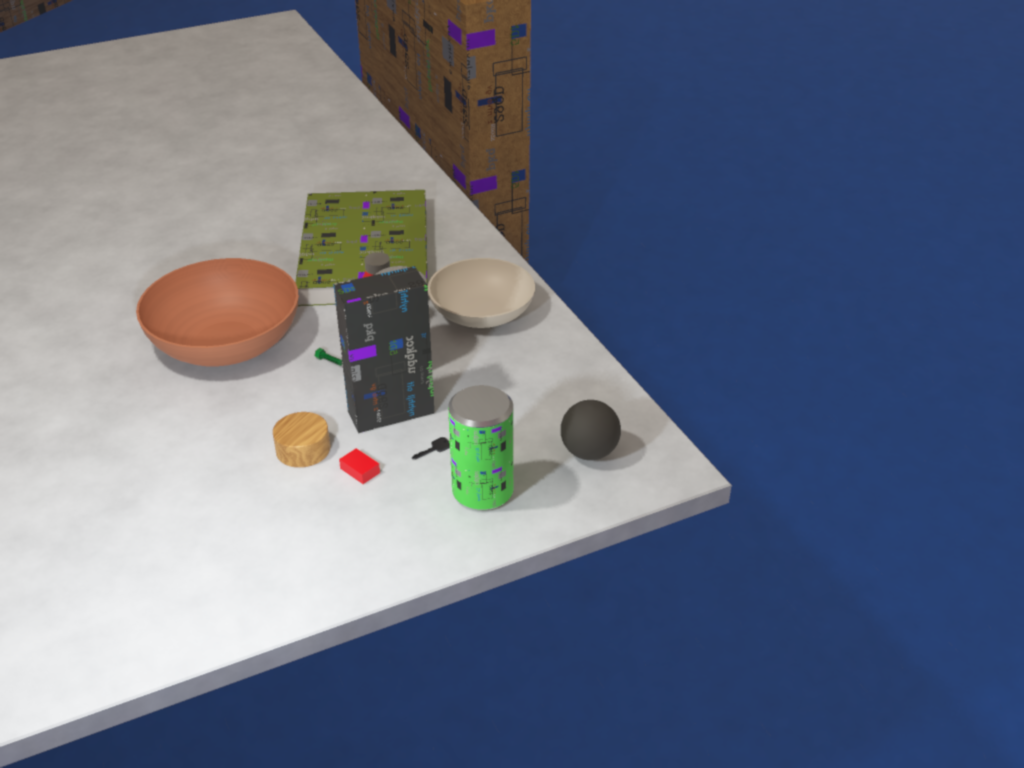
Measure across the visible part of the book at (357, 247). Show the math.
Real size ≈ 17.0 cm
Opposite edges: (300, 249), (426, 245)
Apparent size = √((426 - 300)² + (249 - 245)²) = 126 px
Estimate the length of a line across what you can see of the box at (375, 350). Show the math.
Real size ≈ 9.9 cm
Opposite edges: (341, 354), (430, 344)
Apparent size = √((430 - 341)² + (354 - 344)²) = 90 px
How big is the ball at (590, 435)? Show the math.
Real size ≈ 6.5 cm
Opposite edges: (590, 400), (590, 460)
Apparent size = 460 - 400 = 60 px
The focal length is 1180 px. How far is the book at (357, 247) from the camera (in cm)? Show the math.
Depth = focal length · real size / apparent size = 1180 · 17.0 / 126 = 159.2 cm
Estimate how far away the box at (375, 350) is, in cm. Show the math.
Depth = focal length · real size / apparent size = 1180 · 9.9 / 90 = 129.8 cm
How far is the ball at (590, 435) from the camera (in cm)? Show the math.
Depth = focal length · real size / apparent size = 1180 · 6.5 / 60 = 127.8 cm
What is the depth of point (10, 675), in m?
1.071
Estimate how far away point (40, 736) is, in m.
1.028
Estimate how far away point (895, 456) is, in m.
2.717
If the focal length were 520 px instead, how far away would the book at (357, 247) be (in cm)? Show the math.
Depth = focal length · real size / apparent size = 520 · 17.0 / 126 = 70.2 cm
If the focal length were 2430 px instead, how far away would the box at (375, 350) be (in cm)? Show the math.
Depth = focal length · real size / apparent size = 2430 · 9.9 / 90 = 267.3 cm
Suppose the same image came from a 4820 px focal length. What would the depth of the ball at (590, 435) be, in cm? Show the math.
Depth = focal length · real size / apparent size = 4820 · 6.5 / 60 = 522.2 cm
